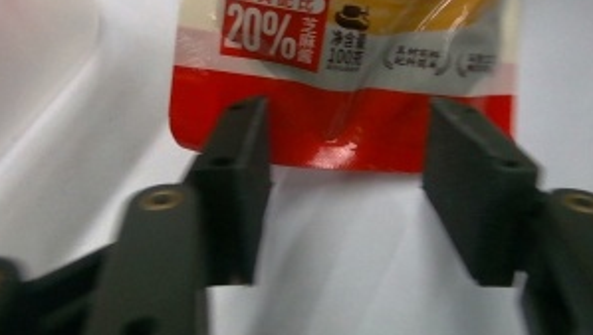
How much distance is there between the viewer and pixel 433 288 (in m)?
0.112

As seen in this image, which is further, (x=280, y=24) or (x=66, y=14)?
(x=66, y=14)

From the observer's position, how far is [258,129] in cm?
9.2

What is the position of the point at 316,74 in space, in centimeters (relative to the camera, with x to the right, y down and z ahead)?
(0.5, -2.3, 10.5)

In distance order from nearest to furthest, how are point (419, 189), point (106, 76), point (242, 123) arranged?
point (242, 123) → point (419, 189) → point (106, 76)

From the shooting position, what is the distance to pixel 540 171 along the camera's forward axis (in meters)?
0.071

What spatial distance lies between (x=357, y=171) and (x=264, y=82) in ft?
0.129

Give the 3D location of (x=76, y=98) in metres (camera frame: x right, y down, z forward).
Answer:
(-0.071, -0.023, 0.142)

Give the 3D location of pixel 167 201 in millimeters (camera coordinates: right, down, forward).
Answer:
(-22, 6, 74)

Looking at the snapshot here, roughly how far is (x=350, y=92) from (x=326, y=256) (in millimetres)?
44

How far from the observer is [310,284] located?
115mm

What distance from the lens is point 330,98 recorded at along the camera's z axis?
106 millimetres

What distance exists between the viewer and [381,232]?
0.118m

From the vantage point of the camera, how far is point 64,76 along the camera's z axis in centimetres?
13.8

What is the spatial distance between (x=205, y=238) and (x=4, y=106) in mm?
85

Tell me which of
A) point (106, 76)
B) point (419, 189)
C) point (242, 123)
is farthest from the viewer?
point (106, 76)

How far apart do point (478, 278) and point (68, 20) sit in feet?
0.426

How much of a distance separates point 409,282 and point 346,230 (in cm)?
2.1

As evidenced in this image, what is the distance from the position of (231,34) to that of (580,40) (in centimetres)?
11.7

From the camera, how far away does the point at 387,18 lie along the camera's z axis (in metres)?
0.105

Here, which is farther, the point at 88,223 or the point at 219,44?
the point at 88,223

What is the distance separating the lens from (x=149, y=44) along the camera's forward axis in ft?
0.487

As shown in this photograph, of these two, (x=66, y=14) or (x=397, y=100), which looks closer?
(x=397, y=100)
